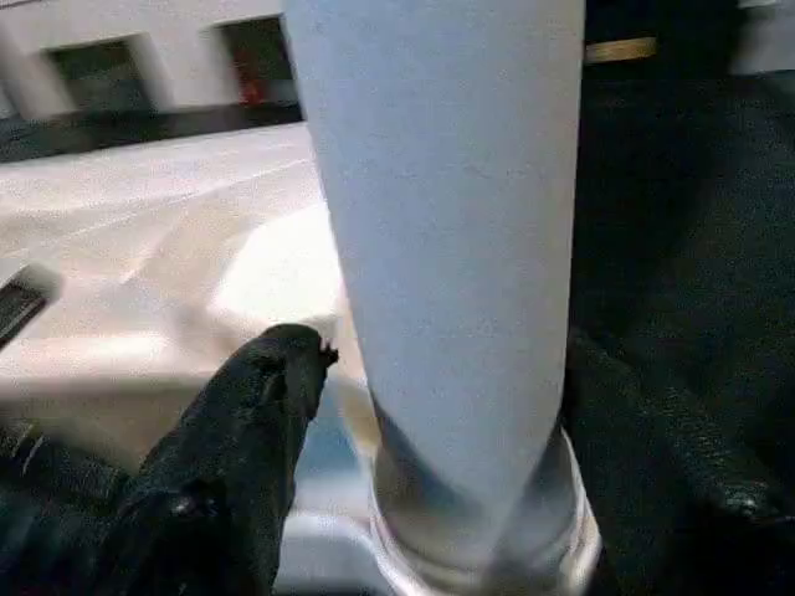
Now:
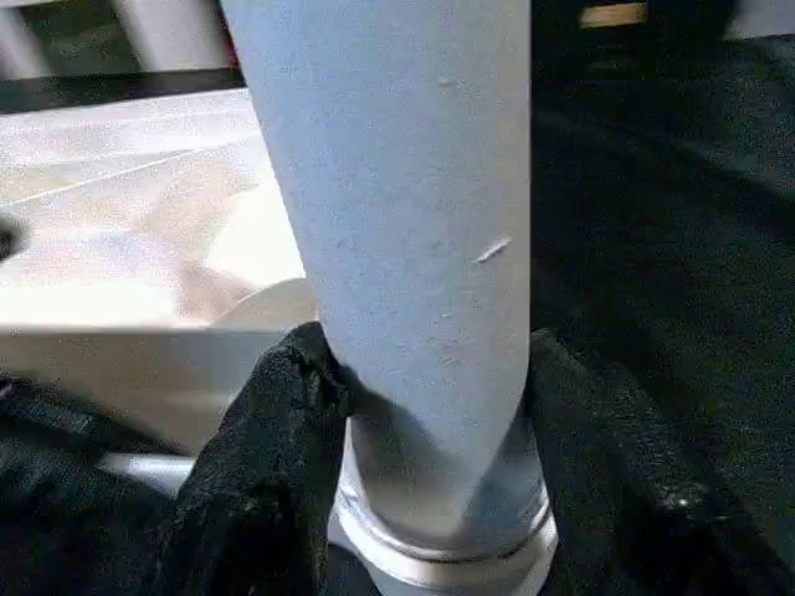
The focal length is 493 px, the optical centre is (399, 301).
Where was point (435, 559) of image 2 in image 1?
out of view
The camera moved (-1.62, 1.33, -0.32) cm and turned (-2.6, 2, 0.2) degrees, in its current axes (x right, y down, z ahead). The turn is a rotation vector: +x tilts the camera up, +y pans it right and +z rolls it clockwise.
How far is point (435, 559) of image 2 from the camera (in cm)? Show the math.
Match in image 1: out of view, so can't triangulate
Depth by eye ≈ 9.0 cm
